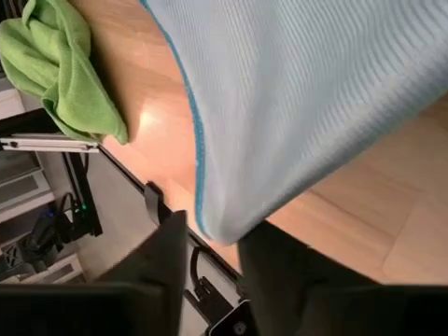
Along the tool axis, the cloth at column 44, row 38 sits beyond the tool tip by 266 mm.
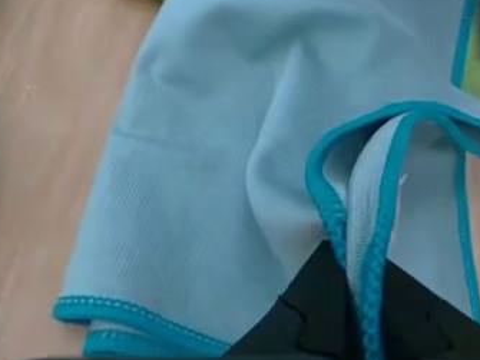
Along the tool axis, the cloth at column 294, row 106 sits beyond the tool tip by 94 mm.
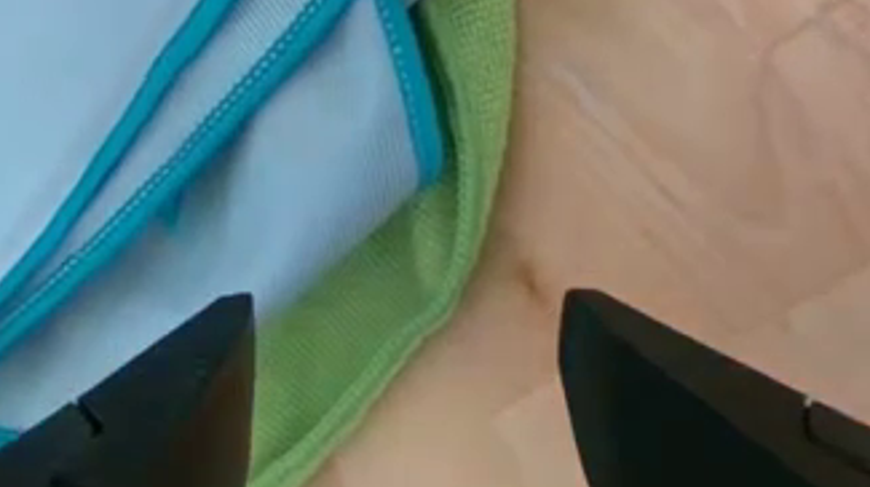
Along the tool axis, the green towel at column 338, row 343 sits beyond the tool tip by 92 mm.
